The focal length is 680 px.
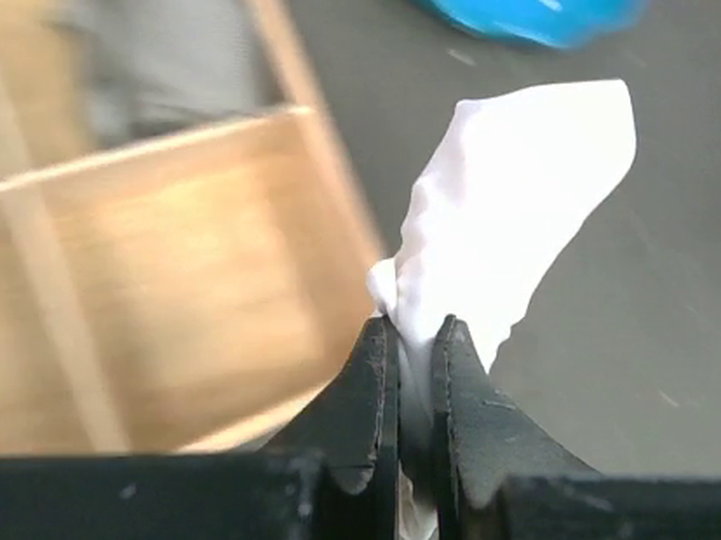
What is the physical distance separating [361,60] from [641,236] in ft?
0.584

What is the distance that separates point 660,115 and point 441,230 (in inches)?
11.43

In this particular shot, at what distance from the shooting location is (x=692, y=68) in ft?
1.301

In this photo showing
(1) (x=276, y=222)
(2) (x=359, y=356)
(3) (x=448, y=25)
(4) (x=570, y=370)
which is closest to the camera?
(2) (x=359, y=356)

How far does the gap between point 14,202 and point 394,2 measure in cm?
21.2

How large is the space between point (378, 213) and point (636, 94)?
6.99 inches

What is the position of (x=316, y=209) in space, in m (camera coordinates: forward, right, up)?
(0.301, -0.019, 0.027)

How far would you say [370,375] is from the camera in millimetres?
109

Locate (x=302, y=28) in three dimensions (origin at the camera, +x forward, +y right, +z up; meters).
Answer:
(0.341, -0.029, 0.121)

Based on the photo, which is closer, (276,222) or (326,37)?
(276,222)

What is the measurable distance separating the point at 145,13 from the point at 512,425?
0.238 metres

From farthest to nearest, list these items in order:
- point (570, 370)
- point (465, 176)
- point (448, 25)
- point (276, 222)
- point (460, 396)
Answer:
point (448, 25) > point (570, 370) > point (276, 222) > point (465, 176) > point (460, 396)

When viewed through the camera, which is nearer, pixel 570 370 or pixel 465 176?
pixel 465 176

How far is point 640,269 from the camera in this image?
35.6cm

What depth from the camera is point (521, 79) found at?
1.197 feet

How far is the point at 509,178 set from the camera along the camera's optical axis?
0.555 feet

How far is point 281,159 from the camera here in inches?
12.44

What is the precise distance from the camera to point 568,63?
0.375m

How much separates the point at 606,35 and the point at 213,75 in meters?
0.243

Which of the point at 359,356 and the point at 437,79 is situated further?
the point at 437,79

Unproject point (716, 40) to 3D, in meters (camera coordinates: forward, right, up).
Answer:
(0.407, 0.225, 0.145)

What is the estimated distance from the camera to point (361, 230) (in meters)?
0.274

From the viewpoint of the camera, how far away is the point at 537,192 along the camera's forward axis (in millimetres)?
170
